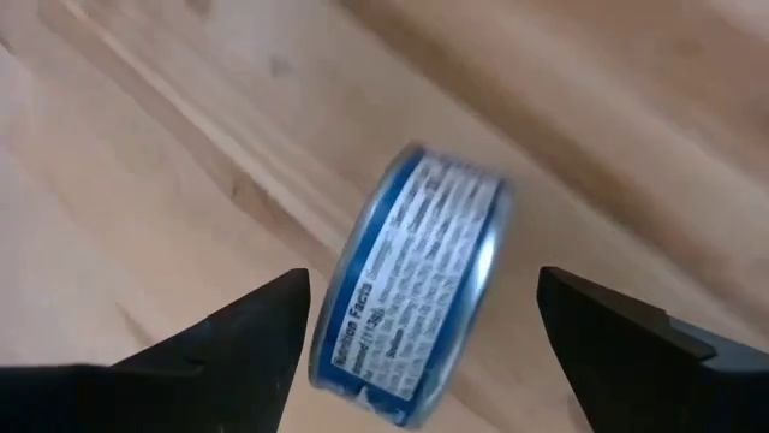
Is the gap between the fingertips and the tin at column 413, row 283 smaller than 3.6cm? yes
